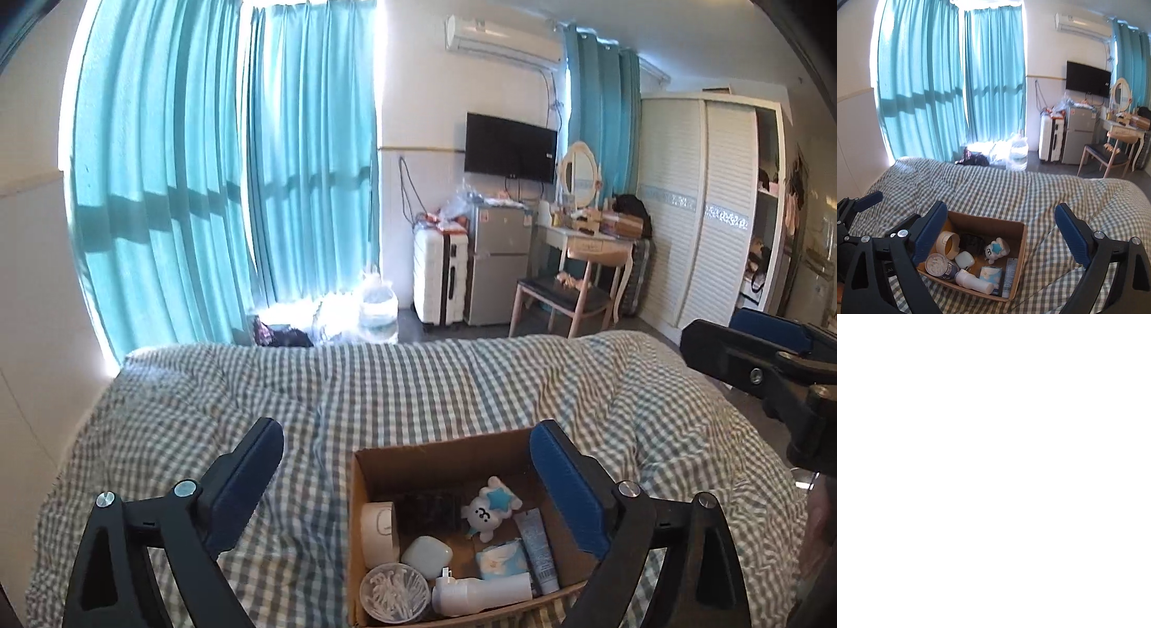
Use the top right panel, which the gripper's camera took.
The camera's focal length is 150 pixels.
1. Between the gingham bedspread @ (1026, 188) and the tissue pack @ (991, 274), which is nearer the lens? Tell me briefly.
The tissue pack, by the look of it.
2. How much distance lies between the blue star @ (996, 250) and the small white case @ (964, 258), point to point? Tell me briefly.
Close to 93 millimetres.
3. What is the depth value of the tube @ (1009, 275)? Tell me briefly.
I'd say 279 millimetres.
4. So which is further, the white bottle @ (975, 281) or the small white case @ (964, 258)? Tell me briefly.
The small white case lies farther out.
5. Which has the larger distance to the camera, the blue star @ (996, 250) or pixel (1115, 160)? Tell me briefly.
pixel (1115, 160)
